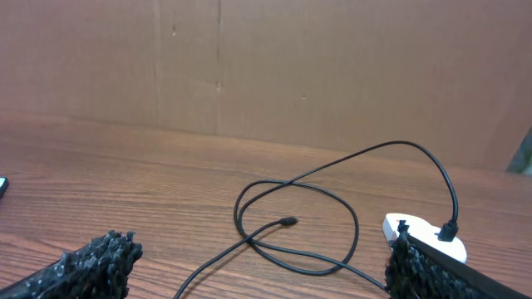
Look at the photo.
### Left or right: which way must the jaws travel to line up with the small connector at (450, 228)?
right

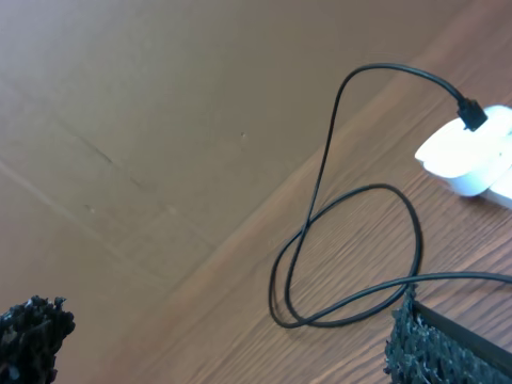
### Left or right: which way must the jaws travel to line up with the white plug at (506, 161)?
right

